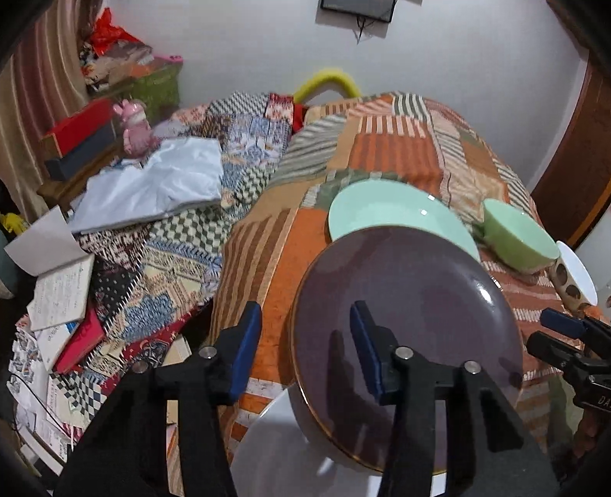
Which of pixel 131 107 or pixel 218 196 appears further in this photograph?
pixel 131 107

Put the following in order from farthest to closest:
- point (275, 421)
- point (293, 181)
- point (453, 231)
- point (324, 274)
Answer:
point (293, 181) > point (453, 231) > point (324, 274) > point (275, 421)

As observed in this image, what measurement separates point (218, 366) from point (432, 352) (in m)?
0.142

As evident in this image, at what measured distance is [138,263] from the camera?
1.231 feet

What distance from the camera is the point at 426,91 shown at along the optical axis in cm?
114.8

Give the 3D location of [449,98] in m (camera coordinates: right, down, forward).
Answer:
(0.970, -1.016, 1.145)

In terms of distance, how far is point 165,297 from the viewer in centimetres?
36.5

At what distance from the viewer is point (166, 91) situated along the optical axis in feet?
3.282

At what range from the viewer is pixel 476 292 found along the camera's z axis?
6.57 inches

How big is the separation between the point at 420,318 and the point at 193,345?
277 millimetres

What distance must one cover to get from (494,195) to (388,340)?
48.0cm

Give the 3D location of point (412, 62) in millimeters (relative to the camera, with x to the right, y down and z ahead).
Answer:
(657, -1143, 1007)

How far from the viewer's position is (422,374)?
0.062m

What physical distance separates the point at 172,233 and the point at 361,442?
447mm

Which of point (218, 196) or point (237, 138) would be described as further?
point (237, 138)

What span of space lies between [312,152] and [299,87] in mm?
1136

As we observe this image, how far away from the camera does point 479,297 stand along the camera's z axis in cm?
16.4

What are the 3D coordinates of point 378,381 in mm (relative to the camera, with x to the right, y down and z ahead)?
(24, 44, 67)

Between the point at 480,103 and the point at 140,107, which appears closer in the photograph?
the point at 140,107

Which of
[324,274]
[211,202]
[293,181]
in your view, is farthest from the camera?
[211,202]

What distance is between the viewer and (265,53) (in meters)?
1.047

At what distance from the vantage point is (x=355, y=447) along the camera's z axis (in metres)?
0.084

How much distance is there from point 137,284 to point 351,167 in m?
0.432
